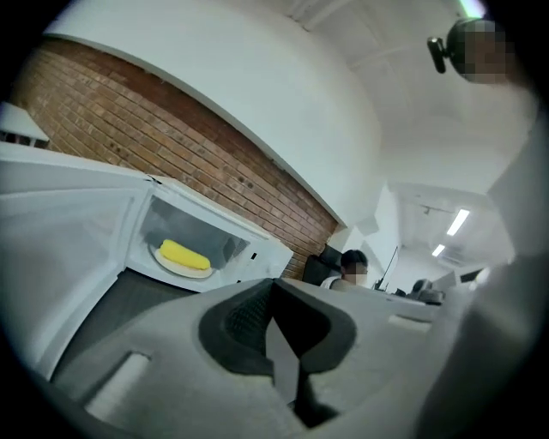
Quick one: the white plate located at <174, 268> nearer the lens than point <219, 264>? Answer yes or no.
yes
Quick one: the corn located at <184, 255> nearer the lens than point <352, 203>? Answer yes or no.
yes
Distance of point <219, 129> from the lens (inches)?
It's 24.5 inches away.
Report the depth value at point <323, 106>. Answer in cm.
About 77.5 centimetres.
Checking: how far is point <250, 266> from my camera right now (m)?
It's roughly 0.371 metres from the lens.
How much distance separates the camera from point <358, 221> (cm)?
About 123.9 centimetres.
